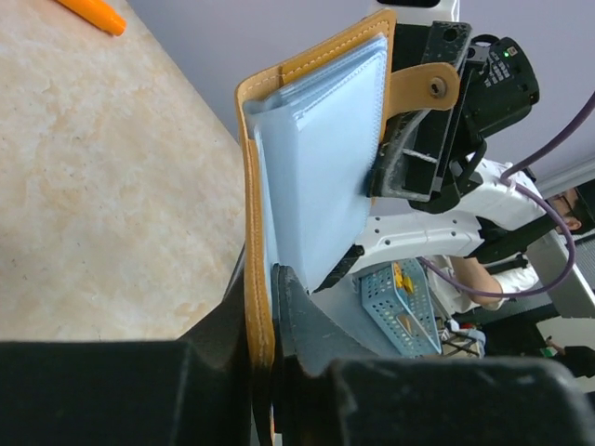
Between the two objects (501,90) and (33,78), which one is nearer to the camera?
(501,90)

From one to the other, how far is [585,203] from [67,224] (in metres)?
0.936

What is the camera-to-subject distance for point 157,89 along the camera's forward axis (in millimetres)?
581

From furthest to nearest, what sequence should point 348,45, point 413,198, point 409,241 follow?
point 409,241, point 413,198, point 348,45

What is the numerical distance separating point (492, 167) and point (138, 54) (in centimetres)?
50.5

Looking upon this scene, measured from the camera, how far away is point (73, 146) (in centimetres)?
39.8

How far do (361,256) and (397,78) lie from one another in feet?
1.072

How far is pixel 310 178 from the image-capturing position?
5.43 inches

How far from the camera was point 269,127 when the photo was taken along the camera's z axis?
0.393ft

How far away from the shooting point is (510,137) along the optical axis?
733 mm

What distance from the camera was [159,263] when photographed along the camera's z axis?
431mm

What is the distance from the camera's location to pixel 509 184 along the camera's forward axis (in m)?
0.463

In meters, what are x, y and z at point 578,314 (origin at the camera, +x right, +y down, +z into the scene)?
(0.651, 0.213, 0.973)

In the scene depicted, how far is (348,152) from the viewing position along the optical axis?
0.515ft

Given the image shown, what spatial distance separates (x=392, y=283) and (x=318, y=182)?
2.422 feet

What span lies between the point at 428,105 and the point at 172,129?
0.452 meters

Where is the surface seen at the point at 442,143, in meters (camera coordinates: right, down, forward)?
(0.084, -0.046, 0.240)

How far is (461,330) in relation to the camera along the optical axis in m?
3.226

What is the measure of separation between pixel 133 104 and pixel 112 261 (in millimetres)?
241

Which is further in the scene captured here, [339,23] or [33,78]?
[339,23]

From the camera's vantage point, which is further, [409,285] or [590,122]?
[409,285]

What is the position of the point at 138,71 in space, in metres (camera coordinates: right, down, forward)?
(-0.229, -0.219, 0.561)

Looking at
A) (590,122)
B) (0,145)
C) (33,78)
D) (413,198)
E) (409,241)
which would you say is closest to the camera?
(413,198)
